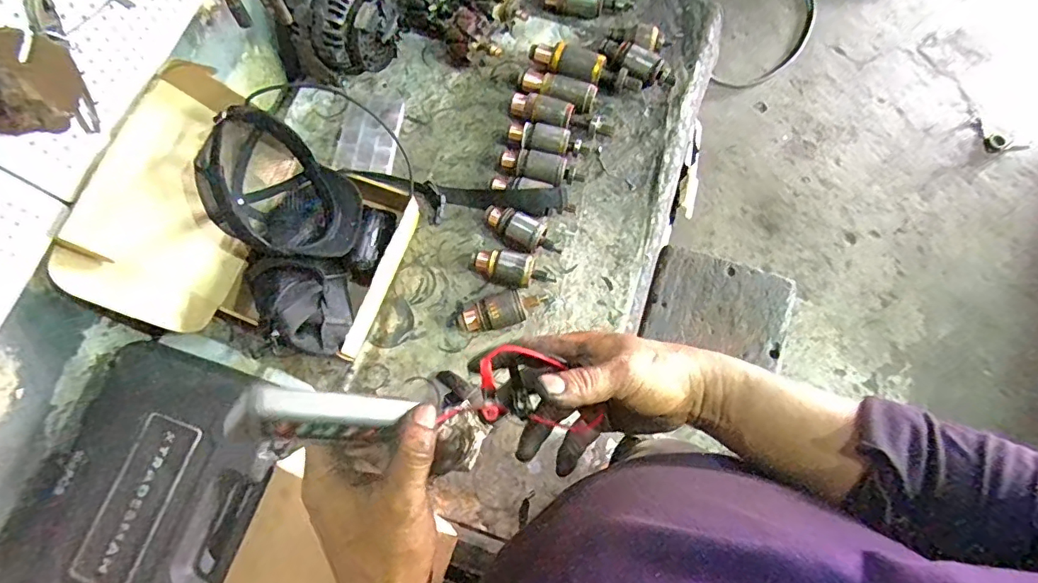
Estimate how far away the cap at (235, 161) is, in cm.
76.2
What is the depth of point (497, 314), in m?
0.77
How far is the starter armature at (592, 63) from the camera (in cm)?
93.3
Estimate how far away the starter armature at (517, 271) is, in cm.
82.1
